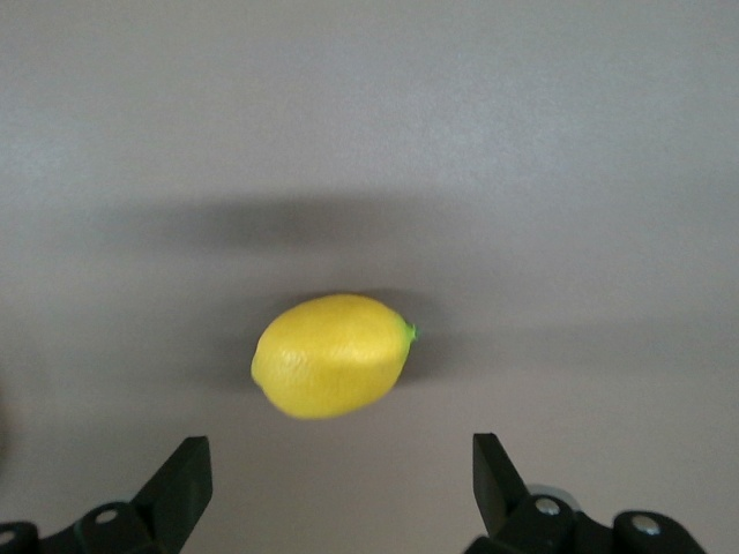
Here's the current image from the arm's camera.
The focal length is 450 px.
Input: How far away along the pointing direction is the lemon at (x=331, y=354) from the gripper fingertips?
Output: 6.2 cm
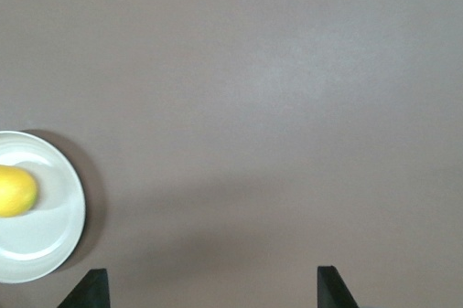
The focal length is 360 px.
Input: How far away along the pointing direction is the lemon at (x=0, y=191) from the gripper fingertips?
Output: 25.5 cm
